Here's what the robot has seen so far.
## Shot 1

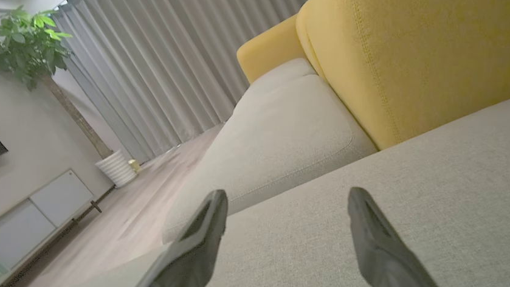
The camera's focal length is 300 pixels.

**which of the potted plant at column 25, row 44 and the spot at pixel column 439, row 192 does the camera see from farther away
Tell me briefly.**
The potted plant at column 25, row 44 is further away.

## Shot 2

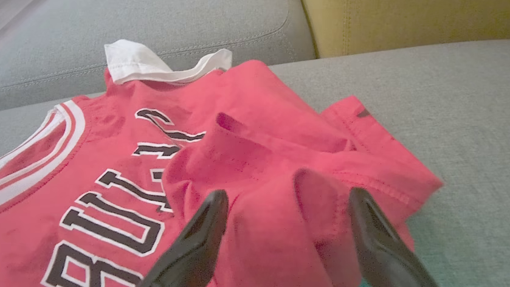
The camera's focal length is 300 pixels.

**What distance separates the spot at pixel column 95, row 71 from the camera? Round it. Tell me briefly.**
I'd estimate 48 cm.

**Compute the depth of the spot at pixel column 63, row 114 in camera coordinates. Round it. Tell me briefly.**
It's about 30 cm away.

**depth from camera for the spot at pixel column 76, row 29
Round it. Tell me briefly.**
It's 52 cm away.

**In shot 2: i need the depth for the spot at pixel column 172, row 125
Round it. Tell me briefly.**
It's roughly 24 cm from the lens.

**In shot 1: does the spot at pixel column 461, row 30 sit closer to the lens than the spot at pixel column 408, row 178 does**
no

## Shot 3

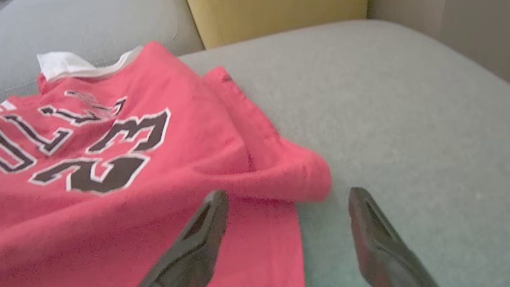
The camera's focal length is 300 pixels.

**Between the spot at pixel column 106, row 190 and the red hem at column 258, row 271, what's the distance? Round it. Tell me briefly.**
About 11 cm.

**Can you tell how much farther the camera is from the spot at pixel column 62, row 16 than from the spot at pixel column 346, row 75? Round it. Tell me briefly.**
By about 38 cm.

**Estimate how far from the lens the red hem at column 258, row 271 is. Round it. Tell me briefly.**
About 16 cm.

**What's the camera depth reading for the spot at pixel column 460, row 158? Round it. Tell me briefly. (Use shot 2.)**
Looks like 18 cm.

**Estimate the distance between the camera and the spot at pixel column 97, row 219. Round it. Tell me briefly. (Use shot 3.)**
About 15 cm.

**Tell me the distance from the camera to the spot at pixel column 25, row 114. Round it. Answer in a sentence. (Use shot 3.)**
The camera is 28 cm from the spot at pixel column 25, row 114.

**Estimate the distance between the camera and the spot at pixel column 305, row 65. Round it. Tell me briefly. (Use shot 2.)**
It's about 32 cm away.

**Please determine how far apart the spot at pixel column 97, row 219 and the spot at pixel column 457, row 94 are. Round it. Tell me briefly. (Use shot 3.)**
Approximately 30 cm.

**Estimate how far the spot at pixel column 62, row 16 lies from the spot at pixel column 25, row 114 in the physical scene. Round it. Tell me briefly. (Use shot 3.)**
Roughly 52 cm in a straight line.

